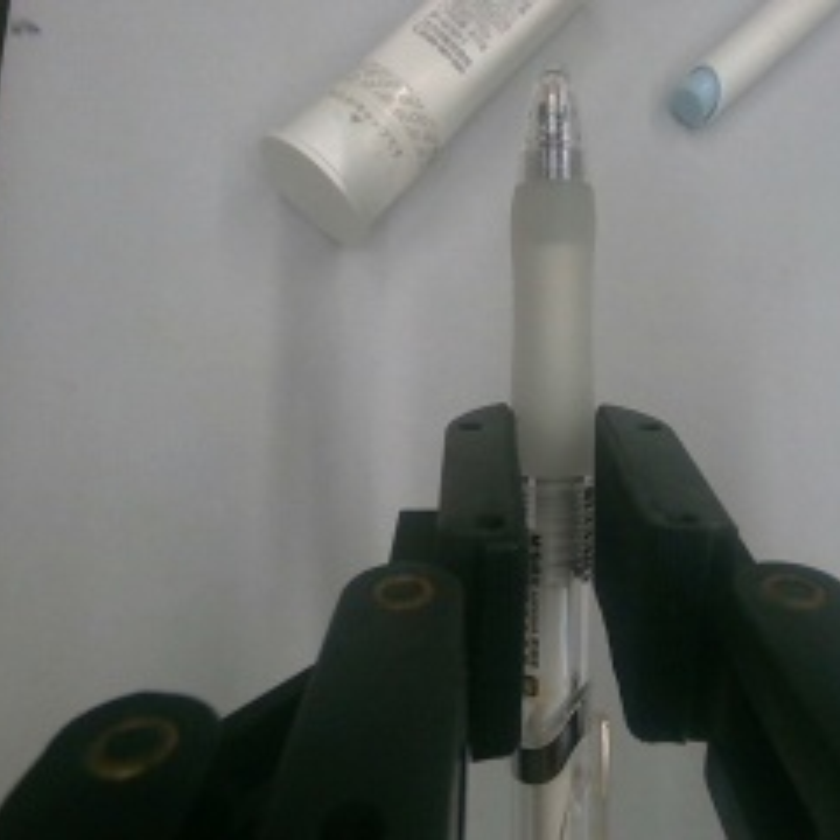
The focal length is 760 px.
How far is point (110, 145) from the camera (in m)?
0.15
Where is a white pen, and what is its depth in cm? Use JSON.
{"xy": [722, 61], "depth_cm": 17.8}
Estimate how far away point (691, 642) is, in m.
0.07
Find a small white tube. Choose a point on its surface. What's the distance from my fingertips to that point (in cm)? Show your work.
Where the fingertips would meet: pixel (532, 464), depth ≈ 11.2 cm
Small white tube: pixel (355, 148), depth ≈ 14.3 cm
Forward = object depth − fingertip depth = 14.3 − 11.2 = 3.1 cm
Right of the fingertips ≈ -3.1 cm
Down from the fingertips ≈ -5.8 cm
Distance = √(forward² + right² + down²) = √(3.1² + (-3.1)² + (-5.8)²) = 7.3 cm
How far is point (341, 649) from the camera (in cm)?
6.2
